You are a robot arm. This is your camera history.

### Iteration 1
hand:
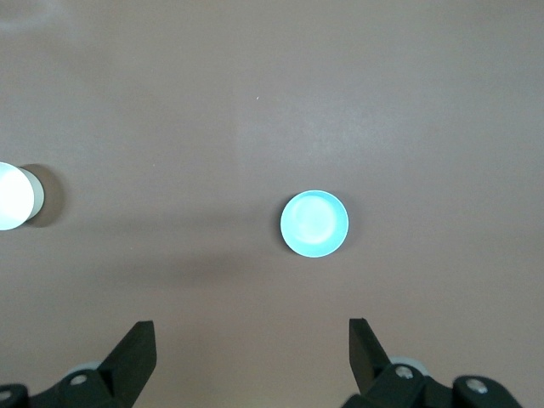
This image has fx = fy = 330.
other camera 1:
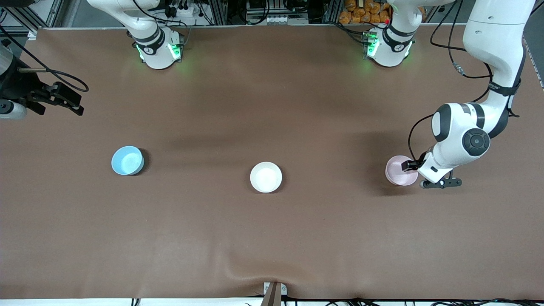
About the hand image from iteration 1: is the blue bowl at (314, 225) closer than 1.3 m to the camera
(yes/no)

Yes.

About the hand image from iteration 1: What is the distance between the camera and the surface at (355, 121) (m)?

0.597 m.


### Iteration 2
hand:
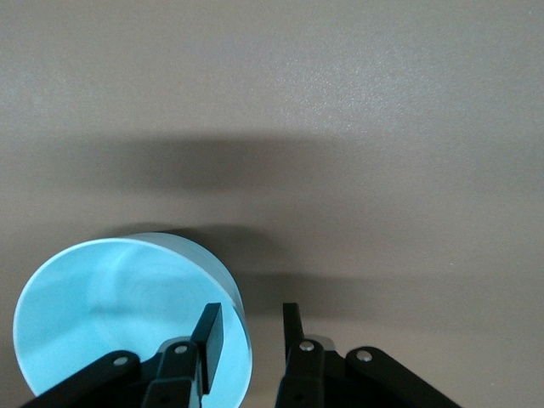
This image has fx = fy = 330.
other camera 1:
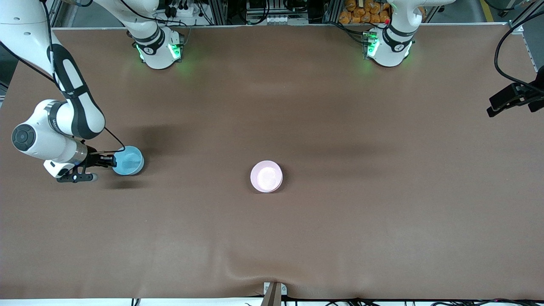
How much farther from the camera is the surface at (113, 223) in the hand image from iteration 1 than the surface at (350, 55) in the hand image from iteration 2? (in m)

0.453 m.

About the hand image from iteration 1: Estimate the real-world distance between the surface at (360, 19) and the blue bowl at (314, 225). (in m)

0.372 m.

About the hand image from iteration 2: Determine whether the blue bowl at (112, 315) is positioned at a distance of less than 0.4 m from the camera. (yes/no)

Yes.

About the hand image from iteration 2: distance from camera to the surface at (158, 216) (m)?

0.189 m.

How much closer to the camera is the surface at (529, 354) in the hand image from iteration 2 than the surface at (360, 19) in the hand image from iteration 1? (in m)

0.380 m.

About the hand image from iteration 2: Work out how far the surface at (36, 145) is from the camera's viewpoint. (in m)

0.184 m.

